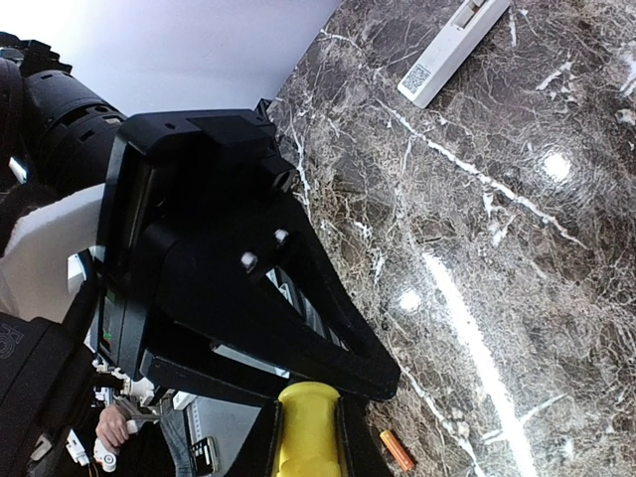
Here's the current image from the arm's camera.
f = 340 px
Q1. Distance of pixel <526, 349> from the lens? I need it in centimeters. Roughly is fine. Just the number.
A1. 19

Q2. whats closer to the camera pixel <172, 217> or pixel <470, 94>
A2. pixel <172, 217>

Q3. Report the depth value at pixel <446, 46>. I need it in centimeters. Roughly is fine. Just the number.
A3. 27

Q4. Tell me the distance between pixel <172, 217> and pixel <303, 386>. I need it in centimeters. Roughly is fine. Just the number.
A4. 6

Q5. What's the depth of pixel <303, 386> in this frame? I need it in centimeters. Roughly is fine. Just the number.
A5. 9

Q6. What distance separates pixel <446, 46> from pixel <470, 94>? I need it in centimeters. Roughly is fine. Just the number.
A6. 5

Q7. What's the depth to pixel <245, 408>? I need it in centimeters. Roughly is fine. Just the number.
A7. 47

